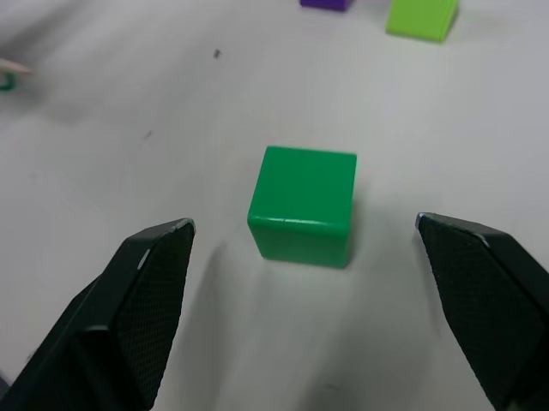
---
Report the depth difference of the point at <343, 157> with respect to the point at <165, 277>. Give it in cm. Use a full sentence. Depth-wise, the point at <343, 157> exceeds the point at <165, 277> by 3.0 cm.
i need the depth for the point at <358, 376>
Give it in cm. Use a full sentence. Measured from the camera, the point at <358, 376> is 9.9 cm away.
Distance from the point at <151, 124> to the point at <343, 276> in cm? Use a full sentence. The actual distance between the point at <343, 276> and the point at <151, 124> is close to 12.2 cm.
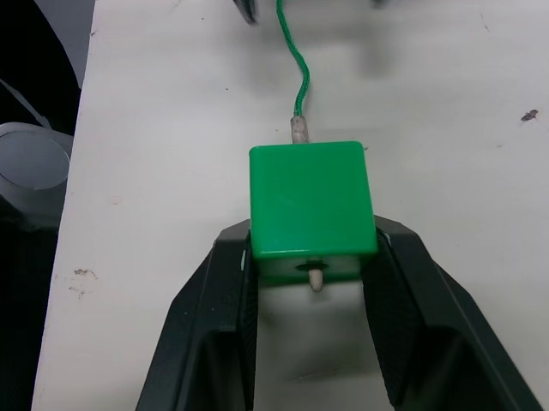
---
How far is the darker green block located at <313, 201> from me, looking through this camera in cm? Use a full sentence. Along the camera's viewing axis, the darker green block located at <313, 201> is 7.8 cm out.
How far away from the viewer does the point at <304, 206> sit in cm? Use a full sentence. Judging by eye, the point at <304, 206> is 7.7 cm from the camera.
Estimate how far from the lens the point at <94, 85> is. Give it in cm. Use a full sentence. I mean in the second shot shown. The point at <94, 85> has a depth from the camera of 14.2 cm.
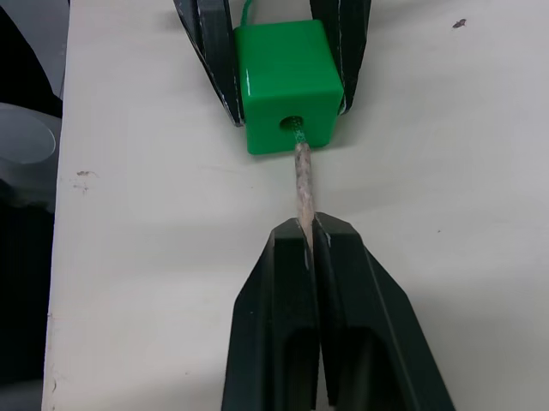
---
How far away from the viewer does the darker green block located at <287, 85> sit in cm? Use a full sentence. The distance between the lens and the darker green block located at <287, 85> is 9.6 cm.
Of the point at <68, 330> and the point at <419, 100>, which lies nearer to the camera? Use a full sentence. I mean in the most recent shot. Comparing the point at <68, 330> with the point at <419, 100>, the nearer to the camera is the point at <68, 330>.
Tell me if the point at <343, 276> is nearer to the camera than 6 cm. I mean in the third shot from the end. No.
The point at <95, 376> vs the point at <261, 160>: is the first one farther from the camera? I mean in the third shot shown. No.
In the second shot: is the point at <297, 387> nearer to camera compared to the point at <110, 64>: Yes.
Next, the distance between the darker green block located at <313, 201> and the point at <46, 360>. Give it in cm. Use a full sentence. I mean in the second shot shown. distance from the darker green block located at <313, 201> to the point at <46, 360> is roughly 9.0 cm
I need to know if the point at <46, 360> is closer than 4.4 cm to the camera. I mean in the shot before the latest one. No.
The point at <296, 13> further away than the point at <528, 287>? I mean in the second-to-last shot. Yes.
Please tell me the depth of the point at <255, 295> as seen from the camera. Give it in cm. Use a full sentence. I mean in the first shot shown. The camera is separated from the point at <255, 295> by 11.7 cm.
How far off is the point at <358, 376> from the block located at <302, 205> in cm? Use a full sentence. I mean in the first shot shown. The actual distance between the block located at <302, 205> and the point at <358, 376> is close to 5.4 cm.
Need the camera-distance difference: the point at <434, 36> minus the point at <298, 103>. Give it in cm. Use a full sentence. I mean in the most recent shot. Relative to the camera, the point at <434, 36> is deeper than the point at <298, 103> by 4.3 cm.
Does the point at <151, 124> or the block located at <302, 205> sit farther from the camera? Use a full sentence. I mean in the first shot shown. Between the point at <151, 124> and the block located at <302, 205>, the greater distance from the camera belongs to the point at <151, 124>.
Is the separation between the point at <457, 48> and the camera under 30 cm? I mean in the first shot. Yes.
